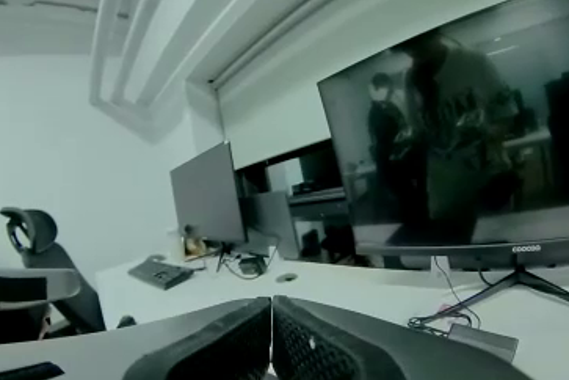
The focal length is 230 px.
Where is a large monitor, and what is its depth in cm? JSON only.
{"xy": [206, 195], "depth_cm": 92.8}
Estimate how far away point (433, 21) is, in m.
0.557
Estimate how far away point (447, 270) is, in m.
0.416
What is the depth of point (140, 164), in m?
1.738
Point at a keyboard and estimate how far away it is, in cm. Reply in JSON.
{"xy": [163, 275], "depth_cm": 80.8}
